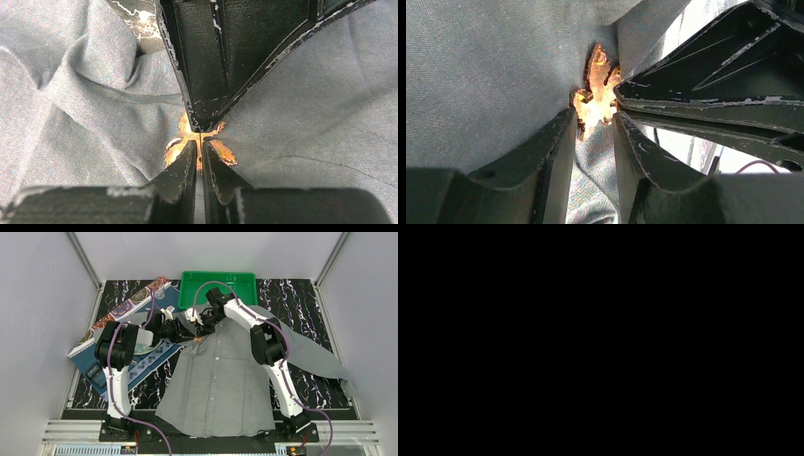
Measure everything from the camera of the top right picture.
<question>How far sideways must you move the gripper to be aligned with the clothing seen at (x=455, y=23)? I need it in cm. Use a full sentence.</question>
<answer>To line the gripper up with the clothing seen at (x=455, y=23), it needs to move 3.7cm to the left.</answer>
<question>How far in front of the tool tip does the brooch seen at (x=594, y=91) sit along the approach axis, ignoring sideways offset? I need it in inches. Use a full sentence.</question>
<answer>The approach depth from the fingertips to the brooch seen at (x=594, y=91) is about 0.6in.</answer>
